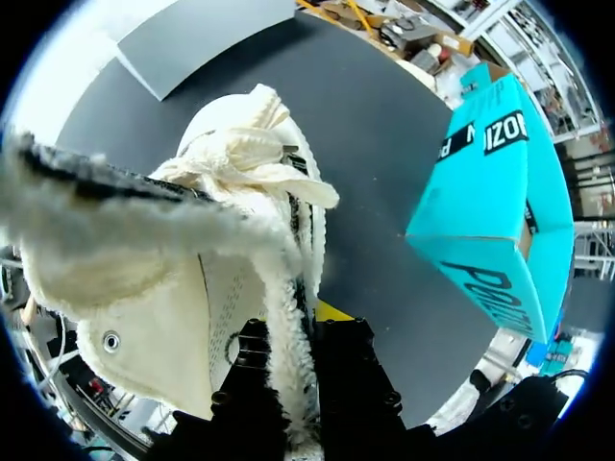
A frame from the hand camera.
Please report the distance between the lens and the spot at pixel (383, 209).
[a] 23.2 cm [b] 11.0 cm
[a]
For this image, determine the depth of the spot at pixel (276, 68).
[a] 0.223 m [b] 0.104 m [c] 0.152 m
[a]
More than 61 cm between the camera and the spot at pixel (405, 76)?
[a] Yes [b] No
[b]
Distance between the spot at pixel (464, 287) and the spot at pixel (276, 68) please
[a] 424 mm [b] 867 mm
[a]
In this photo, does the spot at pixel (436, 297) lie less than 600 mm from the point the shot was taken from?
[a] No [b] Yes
[b]
